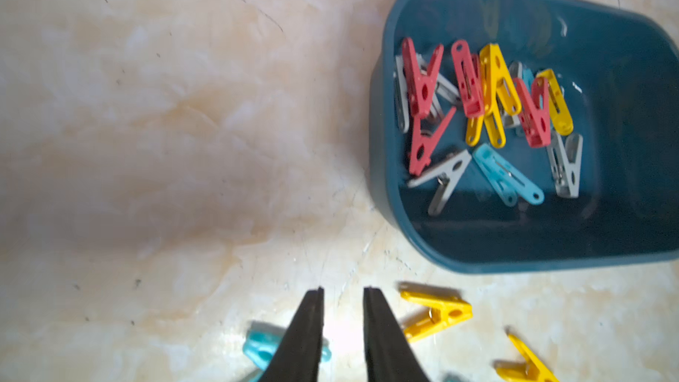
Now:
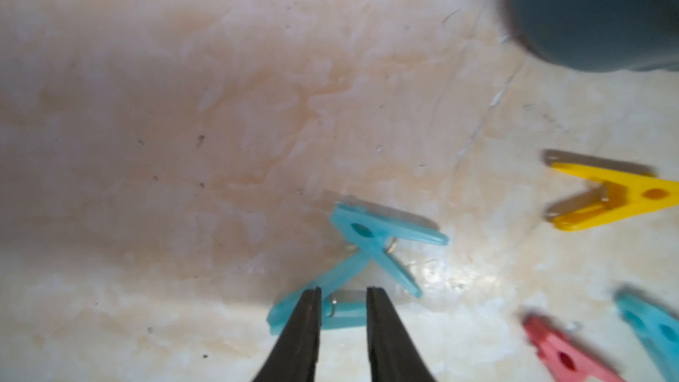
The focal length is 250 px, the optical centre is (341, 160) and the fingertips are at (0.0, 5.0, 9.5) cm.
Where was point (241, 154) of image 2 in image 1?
[172, 294]
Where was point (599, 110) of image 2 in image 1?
[428, 254]
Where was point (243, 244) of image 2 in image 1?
[166, 373]
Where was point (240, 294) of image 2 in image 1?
out of view
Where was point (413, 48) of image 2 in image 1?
[313, 212]
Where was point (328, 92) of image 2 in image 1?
[249, 243]
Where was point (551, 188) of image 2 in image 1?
[402, 308]
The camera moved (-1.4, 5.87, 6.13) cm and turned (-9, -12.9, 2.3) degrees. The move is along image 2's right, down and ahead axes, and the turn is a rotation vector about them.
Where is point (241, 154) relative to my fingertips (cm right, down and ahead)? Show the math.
Match in image 1: (172, 294)
Lens distortion: small, but non-square pixels can throw off triangulation
Depth by eye: about 12.8 cm
Right of the camera = (x - centre x) * depth / focal length = (241 - 341) * 12.8 / 250 = -5.1 cm
Down from the camera = (y - centre y) * depth / focal length = (154 - 160) * 12.8 / 250 = -0.3 cm
From the fingertips = (right, down, depth) - fingertips = (-5.1, -0.3, 12.8) - (0.0, 5.0, 9.5) = (-5.1, -5.3, 3.3) cm
If I closed now, would that point be between the fingertips? no
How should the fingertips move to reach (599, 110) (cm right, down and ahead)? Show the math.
Match in image 1: (428, 254)
Lens distortion: small
With the camera's turn undone = (428, 254) rotated by (9, 12.9, -2.3) degrees = (495, 214)
Parallax in x = 495 - 599 = -104 px
Pixels from centre = 495 - 341 = 154 px
Depth = (focal length * move right - pixels from centre * move ahead) / parallax = (250 * (-1.4) - 154 * 6.13) / (-104) = (-350 - 944.02) / (-104) = -1294.02 / (-104) = 12.4 cm
Right of the camera: about 12.9 cm
Down from the camera: about -2.3 cm
From the fingertips = (right, down, depth) - fingertips = (12.9, -2.3, 12.4) - (0.0, 5.0, 9.5) = (12.9, -7.3, 2.9) cm
If I closed now, would that point be between the fingertips? no
